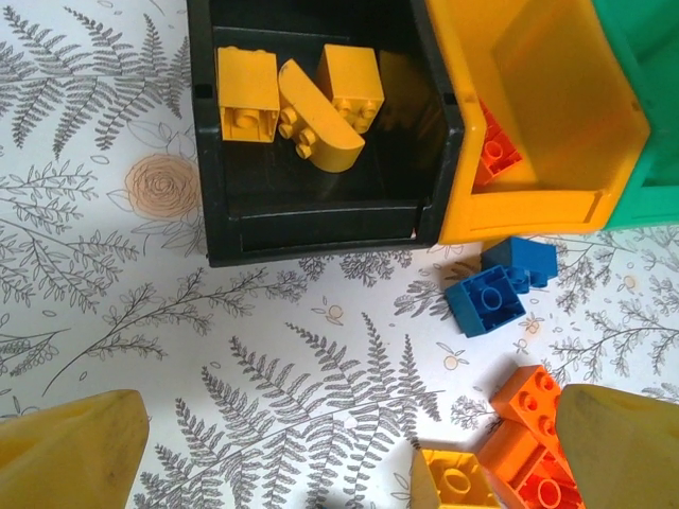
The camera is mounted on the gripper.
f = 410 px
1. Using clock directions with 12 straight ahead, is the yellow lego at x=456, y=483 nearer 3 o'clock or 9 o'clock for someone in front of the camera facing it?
9 o'clock
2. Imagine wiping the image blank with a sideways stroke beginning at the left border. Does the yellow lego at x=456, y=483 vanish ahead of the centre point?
No
